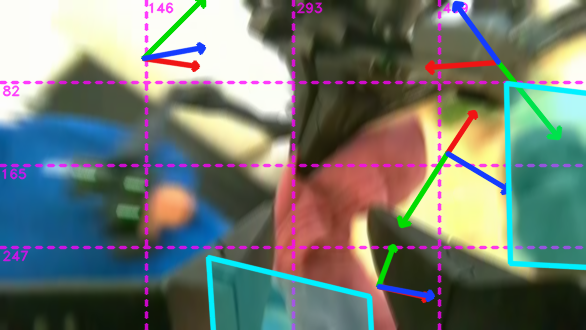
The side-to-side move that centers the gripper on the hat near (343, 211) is 1.7 cm to the right.
